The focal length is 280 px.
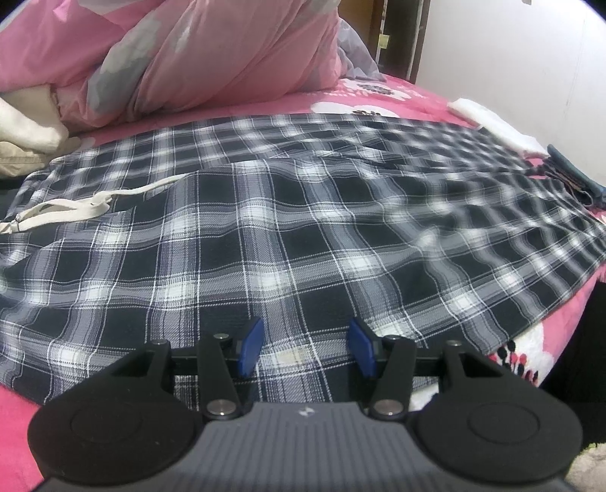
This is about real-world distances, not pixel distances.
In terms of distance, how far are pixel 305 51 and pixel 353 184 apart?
1.254 feet

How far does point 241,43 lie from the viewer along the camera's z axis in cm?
33.9

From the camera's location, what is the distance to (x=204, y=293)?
0.551 ft

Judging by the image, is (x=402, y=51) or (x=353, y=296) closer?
(x=353, y=296)

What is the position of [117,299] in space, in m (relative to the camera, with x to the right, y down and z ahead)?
(-0.124, 0.027, 0.156)

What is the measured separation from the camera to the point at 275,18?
12.87 inches

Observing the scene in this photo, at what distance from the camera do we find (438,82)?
63.47 inches

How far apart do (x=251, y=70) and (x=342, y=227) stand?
388 millimetres

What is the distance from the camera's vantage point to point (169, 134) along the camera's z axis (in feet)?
1.210

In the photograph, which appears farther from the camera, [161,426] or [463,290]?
[463,290]

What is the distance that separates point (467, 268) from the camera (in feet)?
0.669

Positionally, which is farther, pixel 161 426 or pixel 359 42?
pixel 359 42

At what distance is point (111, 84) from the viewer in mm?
305

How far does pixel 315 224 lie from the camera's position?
0.708 ft

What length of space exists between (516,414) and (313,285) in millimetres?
142

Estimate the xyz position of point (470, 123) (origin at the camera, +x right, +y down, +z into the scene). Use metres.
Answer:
(0.456, -0.372, 0.620)

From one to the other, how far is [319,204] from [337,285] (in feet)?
0.271

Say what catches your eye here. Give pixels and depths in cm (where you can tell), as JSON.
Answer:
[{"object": "white drawstring", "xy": [69, 208], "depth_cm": 20.4}, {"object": "white folded cloth", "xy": [492, 124], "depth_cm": 58.1}, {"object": "black-and-white plaid garment", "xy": [287, 228], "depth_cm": 20.9}, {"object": "pink duvet", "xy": [197, 52], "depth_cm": 31.7}, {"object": "pink bedsheet", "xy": [416, 93]}]
